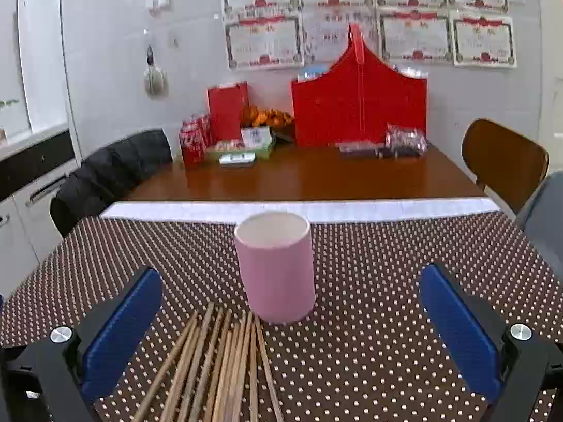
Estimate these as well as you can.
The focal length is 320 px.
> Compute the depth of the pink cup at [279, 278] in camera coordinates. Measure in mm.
Looks like 316 millimetres.
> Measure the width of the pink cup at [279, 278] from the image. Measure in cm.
Just about 7.8 centimetres.
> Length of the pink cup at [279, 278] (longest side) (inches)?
Roughly 5.1 inches.
